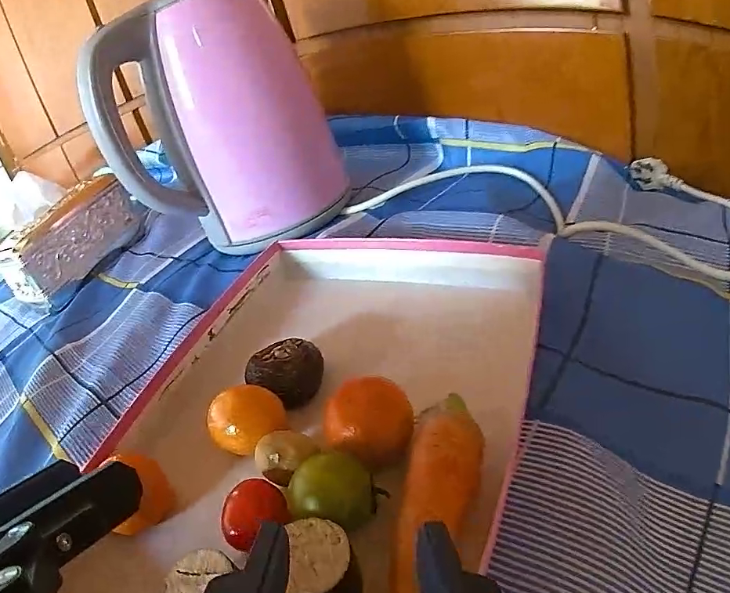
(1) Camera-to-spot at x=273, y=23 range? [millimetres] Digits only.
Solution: 354
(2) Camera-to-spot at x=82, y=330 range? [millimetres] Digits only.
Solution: 404
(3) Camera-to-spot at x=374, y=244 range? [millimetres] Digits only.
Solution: 315
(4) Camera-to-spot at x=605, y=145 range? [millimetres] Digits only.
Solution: 415
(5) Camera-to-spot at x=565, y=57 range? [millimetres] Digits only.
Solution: 389
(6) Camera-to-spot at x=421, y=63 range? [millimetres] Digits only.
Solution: 471
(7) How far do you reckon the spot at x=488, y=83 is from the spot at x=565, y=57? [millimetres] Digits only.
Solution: 86
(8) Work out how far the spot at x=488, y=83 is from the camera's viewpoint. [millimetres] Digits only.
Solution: 447
